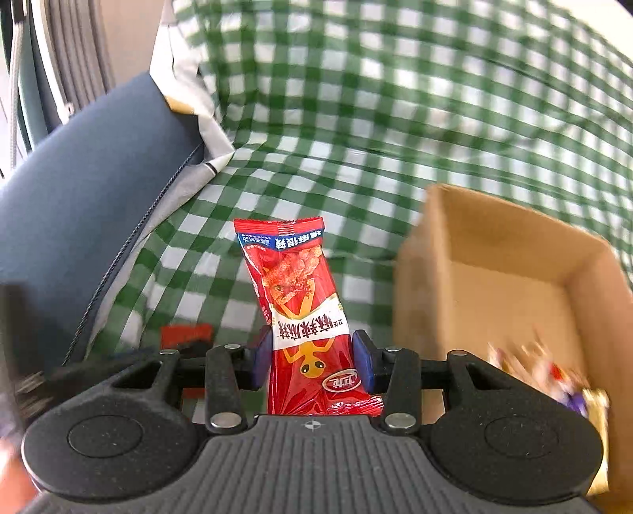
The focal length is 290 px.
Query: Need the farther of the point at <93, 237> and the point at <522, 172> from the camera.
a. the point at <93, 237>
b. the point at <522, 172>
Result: b. the point at <522, 172>
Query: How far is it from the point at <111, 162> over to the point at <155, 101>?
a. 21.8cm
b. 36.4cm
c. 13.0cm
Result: c. 13.0cm
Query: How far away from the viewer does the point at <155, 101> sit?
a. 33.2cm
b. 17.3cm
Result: a. 33.2cm
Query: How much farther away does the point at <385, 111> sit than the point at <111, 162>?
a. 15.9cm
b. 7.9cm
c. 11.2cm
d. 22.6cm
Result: a. 15.9cm
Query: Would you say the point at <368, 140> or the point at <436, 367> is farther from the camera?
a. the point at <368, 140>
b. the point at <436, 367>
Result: a. the point at <368, 140>
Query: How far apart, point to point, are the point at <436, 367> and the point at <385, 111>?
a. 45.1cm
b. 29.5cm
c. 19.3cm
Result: a. 45.1cm
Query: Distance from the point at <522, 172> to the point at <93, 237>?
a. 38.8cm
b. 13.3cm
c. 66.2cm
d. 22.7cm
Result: c. 66.2cm
